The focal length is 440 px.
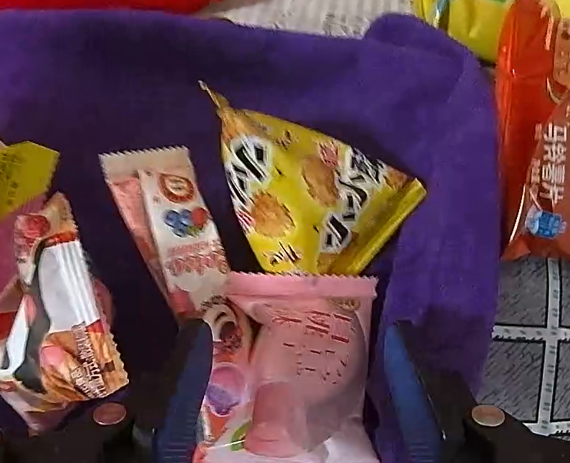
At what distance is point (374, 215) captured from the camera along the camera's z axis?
154 mm

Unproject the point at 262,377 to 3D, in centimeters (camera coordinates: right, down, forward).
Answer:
(-0.7, 4.4, 12.9)

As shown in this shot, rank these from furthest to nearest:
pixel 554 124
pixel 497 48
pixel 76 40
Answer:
pixel 76 40
pixel 497 48
pixel 554 124

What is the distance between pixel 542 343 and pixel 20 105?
0.284 m

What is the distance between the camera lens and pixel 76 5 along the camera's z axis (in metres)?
0.216

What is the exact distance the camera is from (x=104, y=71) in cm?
20.0

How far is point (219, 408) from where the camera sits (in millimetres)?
132

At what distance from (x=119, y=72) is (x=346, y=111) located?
114 mm

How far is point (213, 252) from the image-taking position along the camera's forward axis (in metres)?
0.148

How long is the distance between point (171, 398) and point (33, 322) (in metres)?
0.052

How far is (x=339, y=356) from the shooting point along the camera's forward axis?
13.7 cm

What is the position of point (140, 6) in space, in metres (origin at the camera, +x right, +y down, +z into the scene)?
(-0.083, -0.126, 0.216)

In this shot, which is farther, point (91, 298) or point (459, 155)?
point (459, 155)

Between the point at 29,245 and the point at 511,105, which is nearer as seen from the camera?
the point at 29,245

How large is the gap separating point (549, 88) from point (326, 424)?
0.146 meters

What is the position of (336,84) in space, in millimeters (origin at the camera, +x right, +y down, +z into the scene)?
(22, -62, 177)

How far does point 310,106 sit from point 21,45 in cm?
17.2

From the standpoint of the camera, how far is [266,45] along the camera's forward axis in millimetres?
178

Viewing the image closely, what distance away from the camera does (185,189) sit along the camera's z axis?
15.1cm

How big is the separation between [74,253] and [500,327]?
6.10 inches

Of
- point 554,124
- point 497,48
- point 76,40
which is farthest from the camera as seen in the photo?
point 76,40

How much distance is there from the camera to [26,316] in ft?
0.351

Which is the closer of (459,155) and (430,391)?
(430,391)
